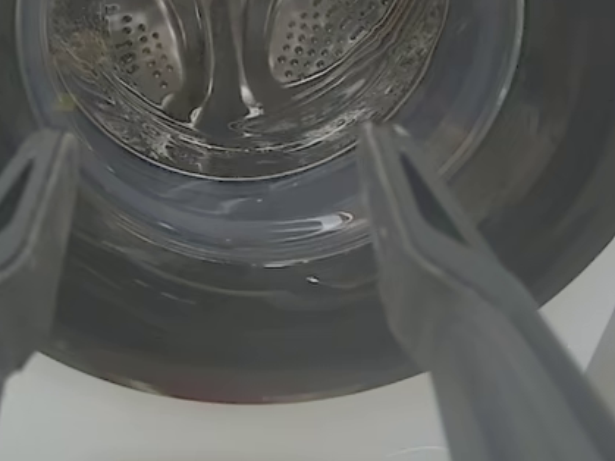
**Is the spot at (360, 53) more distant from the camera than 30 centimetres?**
yes

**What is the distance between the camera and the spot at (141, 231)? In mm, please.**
Roughly 485 millimetres.

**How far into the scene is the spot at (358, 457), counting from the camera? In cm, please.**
64.4 centimetres or so.

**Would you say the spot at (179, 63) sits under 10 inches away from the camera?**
no

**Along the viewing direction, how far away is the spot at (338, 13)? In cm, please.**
Its depth is about 46.7 centimetres.

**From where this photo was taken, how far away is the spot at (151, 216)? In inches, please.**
Estimated at 19.3 inches.

